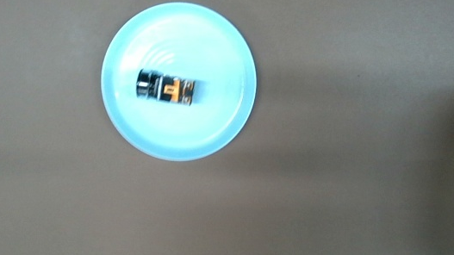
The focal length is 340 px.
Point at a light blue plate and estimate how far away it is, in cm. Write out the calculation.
Pixel: (184, 40)
Edges: (178, 3), (178, 160)
Size in the image = 160 − 3 = 157 px
True size ≈ 18.7 cm
Depth = focal length × true size ÷ size in the image = 340 × 18.7 ÷ 157 = 40.5 cm
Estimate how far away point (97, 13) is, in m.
0.396
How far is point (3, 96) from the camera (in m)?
0.422
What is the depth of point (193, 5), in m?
0.377
